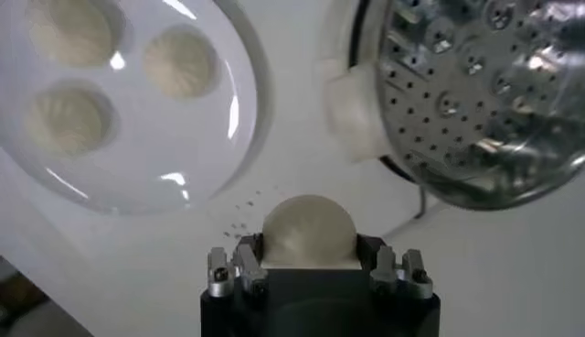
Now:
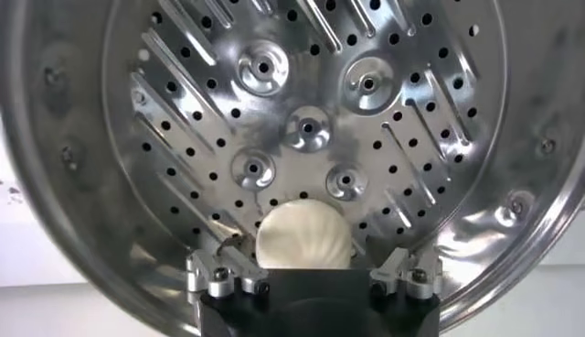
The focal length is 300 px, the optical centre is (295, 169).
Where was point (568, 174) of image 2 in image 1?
out of view
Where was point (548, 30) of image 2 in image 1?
out of view
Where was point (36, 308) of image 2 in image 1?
hidden
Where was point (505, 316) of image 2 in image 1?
out of view
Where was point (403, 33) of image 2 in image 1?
out of view
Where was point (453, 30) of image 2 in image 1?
out of view
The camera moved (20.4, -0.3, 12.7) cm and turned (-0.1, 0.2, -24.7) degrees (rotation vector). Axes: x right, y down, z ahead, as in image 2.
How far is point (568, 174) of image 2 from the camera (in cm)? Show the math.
In image 1: out of view, so can't triangulate
Depth by eye: about 16.6 cm
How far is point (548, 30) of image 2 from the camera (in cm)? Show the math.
In image 1: out of view, so can't triangulate
Depth by eye: about 16.4 cm
